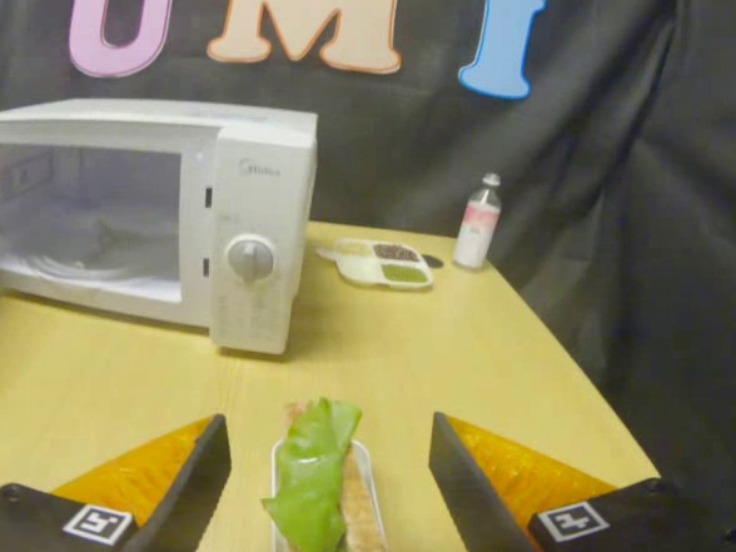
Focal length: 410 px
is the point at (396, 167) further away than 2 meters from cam no
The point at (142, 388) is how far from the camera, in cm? 33.4 centimeters
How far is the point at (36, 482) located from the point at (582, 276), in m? 1.122 meters
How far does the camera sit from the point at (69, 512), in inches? 2.3 inches
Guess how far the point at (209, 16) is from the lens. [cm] 56.3 centimeters
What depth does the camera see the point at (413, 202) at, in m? 0.823 meters
